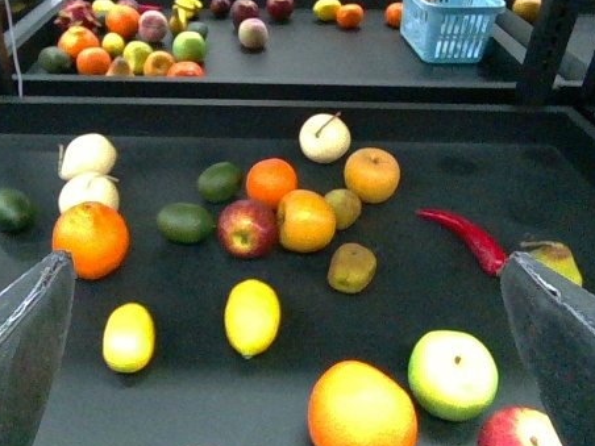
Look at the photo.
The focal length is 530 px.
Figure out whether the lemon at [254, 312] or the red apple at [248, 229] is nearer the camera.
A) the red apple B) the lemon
B) the lemon
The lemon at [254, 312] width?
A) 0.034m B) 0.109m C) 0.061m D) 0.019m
C) 0.061m
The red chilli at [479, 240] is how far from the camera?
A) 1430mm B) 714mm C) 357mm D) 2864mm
B) 714mm
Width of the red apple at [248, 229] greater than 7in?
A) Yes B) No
B) No
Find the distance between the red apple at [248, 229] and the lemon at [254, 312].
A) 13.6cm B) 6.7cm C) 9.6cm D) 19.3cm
A) 13.6cm
